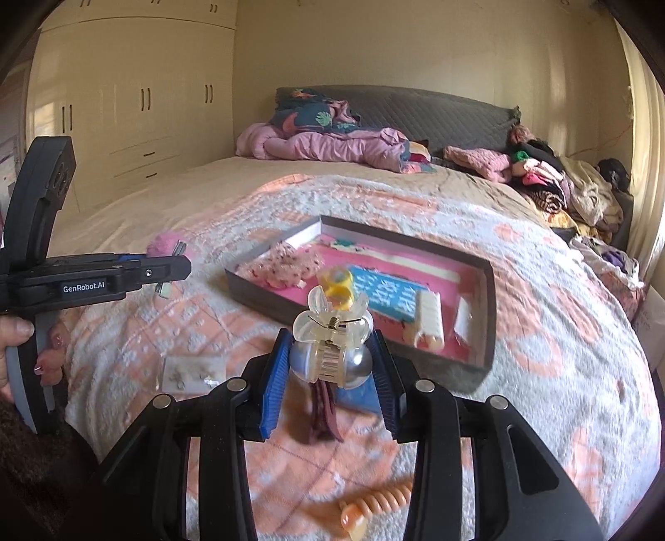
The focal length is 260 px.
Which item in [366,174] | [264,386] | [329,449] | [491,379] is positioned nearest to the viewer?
[264,386]

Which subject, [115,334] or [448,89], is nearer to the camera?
[115,334]

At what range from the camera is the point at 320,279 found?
1.047 ft

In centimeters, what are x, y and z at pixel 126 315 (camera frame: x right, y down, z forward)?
(-27.2, 5.6, 25.6)

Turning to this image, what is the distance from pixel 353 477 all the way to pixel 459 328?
0.175 m

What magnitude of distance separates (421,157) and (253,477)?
1.806 metres

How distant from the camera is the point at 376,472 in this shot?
0.473ft

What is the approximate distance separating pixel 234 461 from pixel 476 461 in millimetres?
64

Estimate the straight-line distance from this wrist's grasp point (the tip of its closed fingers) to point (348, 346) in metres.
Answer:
0.031

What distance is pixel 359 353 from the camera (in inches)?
3.97

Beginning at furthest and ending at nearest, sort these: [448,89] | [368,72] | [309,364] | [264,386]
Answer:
[368,72]
[448,89]
[309,364]
[264,386]

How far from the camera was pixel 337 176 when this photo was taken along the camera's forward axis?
800 millimetres

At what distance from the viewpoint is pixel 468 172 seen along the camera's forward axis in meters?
1.417

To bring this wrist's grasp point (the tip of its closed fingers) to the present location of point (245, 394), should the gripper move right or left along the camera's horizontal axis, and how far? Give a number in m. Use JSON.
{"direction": "left", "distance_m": 0.027}

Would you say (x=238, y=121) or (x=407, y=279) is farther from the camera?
(x=238, y=121)

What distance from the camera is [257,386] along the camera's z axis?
0.073 meters

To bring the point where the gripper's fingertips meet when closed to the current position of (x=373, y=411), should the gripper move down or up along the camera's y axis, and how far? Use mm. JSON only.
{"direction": "down", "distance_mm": 70}

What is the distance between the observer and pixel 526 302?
0.987 ft

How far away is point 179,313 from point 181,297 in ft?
0.089

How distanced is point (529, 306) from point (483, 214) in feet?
1.490

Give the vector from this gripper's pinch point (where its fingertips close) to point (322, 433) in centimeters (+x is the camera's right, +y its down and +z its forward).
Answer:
(-0.7, 8.6, 3.9)

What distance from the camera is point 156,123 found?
5.296 feet

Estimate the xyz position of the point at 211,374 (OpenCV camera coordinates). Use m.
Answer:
(-0.106, 0.091, 0.199)

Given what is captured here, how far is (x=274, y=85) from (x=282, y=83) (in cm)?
9.9

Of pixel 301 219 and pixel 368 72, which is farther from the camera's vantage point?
pixel 368 72

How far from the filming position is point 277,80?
204.7cm

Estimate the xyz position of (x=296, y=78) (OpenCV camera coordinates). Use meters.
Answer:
(-0.336, -1.940, 1.982)
